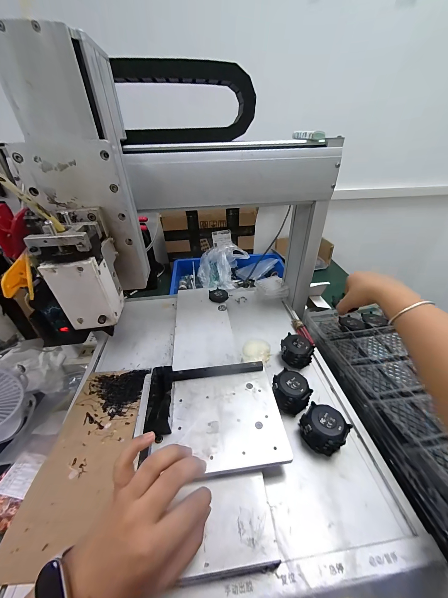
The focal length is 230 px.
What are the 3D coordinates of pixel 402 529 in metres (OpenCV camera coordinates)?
(0.200, 0.257, 0.254)

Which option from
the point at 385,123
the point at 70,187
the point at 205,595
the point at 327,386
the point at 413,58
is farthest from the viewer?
the point at 385,123

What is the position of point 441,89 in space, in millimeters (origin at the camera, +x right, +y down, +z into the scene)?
(963, -927, 1003)

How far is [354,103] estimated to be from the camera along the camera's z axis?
1.23 meters

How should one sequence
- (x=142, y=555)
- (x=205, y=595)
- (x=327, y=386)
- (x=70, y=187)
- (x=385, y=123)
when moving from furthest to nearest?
(x=385, y=123)
(x=327, y=386)
(x=70, y=187)
(x=205, y=595)
(x=142, y=555)

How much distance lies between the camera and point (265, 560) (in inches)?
8.82

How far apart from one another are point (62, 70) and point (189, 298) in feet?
1.39

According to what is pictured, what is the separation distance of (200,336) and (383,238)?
135.2cm

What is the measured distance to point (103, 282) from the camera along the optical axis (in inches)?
10.85

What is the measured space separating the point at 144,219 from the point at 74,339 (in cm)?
56.9

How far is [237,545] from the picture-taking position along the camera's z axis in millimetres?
232

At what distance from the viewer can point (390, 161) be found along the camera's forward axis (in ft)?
4.04

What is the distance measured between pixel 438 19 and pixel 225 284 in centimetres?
139.0

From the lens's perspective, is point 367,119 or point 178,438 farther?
point 367,119

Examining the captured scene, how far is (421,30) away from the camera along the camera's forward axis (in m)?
0.97

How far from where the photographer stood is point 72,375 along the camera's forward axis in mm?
575

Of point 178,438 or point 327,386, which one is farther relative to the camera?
point 327,386

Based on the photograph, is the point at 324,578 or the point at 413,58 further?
the point at 413,58

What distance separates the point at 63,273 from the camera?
9.91 inches

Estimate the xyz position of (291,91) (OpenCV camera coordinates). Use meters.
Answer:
(0.398, -1.217, 1.329)

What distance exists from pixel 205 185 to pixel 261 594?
54.2cm

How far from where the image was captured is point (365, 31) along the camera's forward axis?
107.3 centimetres

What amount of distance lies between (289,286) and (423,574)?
0.47 meters
